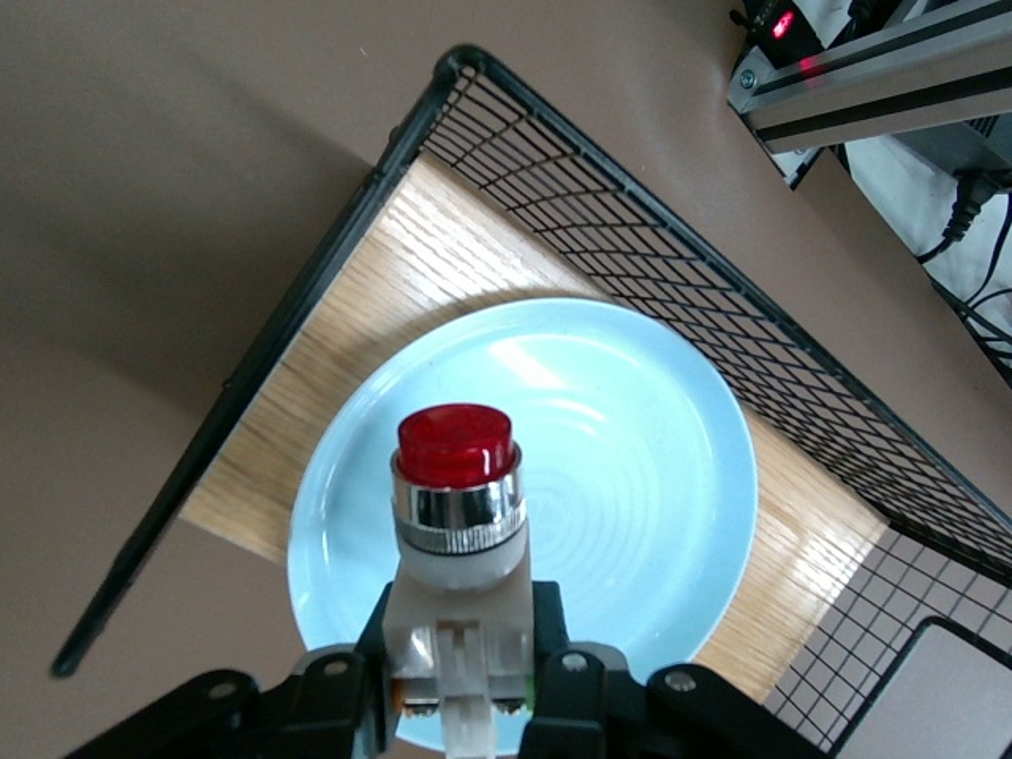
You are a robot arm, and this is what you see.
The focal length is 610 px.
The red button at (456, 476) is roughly 2.4cm across.
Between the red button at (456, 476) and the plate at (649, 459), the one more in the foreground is the red button.
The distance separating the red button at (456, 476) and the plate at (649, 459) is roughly 15.6cm.
